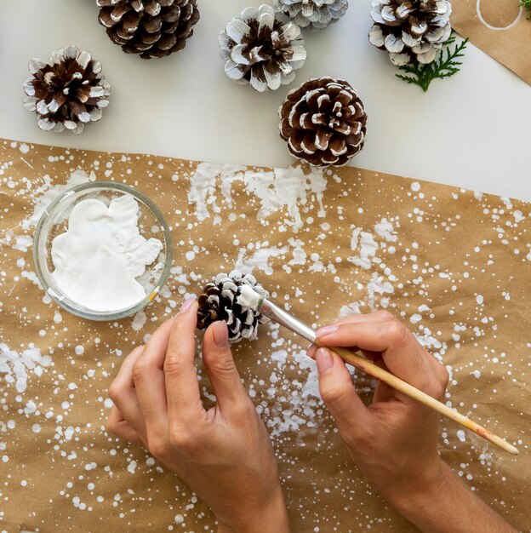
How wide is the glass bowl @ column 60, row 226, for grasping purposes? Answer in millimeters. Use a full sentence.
The glass bowl @ column 60, row 226 is roughly 88 mm across.
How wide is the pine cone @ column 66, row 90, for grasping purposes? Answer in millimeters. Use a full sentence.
The pine cone @ column 66, row 90 is roughly 51 mm across.
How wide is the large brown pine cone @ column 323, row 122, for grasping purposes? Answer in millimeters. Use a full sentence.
The large brown pine cone @ column 323, row 122 is roughly 54 mm across.
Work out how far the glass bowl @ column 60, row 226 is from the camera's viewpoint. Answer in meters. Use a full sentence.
The distance from the camera to the glass bowl @ column 60, row 226 is 0.561 m.
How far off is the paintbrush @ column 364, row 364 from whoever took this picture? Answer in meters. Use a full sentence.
The depth of the paintbrush @ column 364, row 364 is 0.496 m.
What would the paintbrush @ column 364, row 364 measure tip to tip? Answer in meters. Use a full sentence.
A ruler laid along the paintbrush @ column 364, row 364 would read about 0.186 m.
